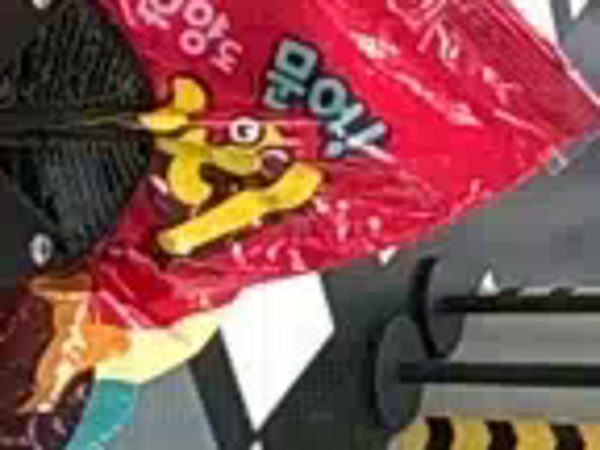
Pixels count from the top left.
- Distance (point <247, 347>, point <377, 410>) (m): 0.6
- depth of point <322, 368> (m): 2.4
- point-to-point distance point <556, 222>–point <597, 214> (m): 0.9
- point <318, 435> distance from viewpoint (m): 2.3
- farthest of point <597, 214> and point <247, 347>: point <597, 214>
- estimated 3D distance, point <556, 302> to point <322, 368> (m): 0.8
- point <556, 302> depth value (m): 2.7
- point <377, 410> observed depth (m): 2.6
